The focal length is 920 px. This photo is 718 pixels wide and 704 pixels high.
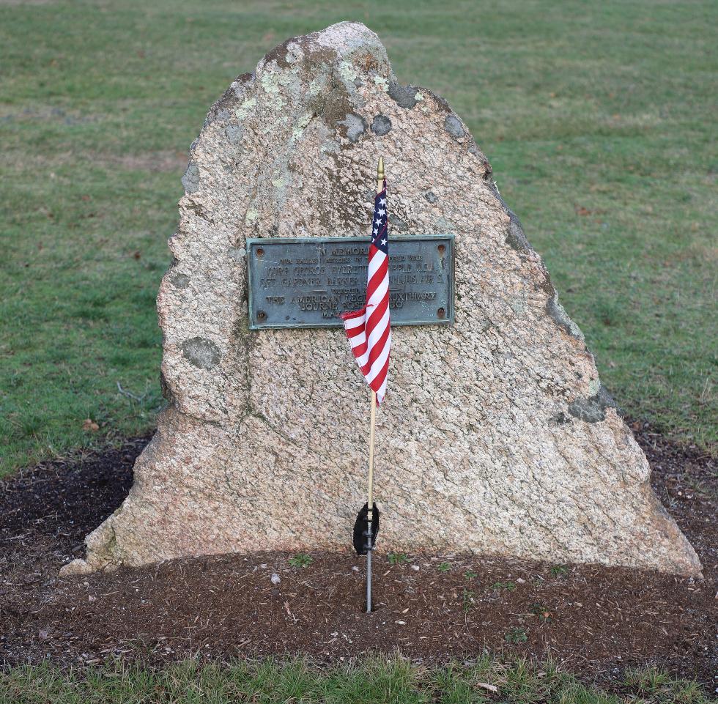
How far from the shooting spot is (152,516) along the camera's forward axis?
4.64m

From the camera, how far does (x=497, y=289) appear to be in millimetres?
4457

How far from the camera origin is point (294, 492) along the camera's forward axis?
4648 mm

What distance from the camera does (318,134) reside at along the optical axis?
4332mm

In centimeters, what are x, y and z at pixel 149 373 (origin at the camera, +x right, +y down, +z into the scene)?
(-162, 17, 716)

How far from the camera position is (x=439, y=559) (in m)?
4.71

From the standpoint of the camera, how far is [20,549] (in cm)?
495

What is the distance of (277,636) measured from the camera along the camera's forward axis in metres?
4.25

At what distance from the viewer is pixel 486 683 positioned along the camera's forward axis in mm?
3986

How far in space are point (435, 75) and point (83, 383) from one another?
1202 centimetres

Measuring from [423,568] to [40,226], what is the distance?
7194 mm

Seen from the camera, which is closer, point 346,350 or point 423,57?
point 346,350

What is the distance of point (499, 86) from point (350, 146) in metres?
13.1

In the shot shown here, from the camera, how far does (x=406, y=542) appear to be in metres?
4.75

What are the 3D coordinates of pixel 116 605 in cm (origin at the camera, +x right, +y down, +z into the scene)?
(-117, 122, 445)

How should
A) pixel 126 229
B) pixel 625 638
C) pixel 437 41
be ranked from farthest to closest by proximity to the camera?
pixel 437 41 > pixel 126 229 > pixel 625 638

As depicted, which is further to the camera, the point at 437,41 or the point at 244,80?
the point at 437,41

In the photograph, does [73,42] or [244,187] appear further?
[73,42]

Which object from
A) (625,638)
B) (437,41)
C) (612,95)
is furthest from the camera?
(437,41)

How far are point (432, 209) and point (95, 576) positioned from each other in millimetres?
2489

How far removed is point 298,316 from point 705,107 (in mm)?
13121

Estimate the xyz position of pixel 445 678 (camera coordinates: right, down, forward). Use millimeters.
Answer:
(372, 1412, 3992)

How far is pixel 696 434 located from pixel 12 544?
4.38m
